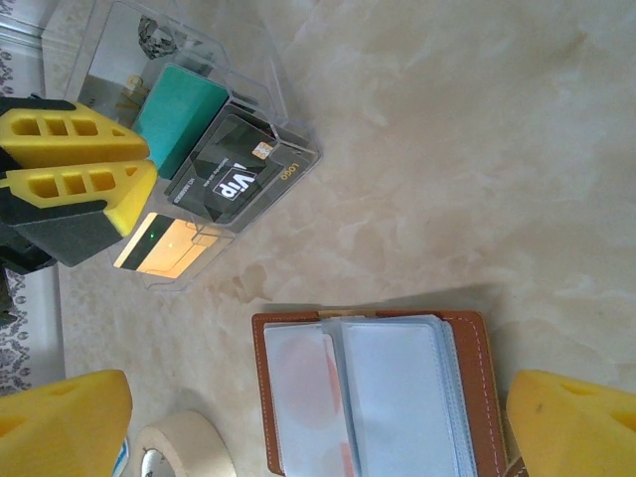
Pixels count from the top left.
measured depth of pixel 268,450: 10.1 in
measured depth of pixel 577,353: 5.7 in
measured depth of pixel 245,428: 11.4 in
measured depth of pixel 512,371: 6.3 in
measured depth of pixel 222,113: 8.0 in
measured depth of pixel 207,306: 12.6 in
